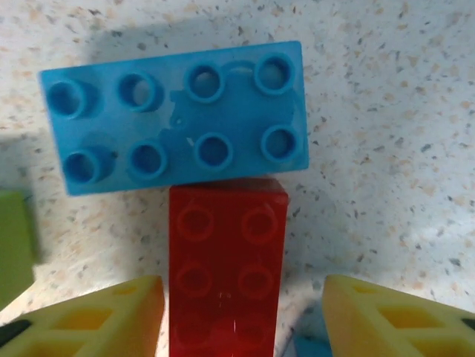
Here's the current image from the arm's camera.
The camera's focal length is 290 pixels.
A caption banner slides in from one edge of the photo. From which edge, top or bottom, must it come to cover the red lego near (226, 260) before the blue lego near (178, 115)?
Bottom
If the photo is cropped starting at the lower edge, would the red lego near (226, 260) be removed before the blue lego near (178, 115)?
Yes
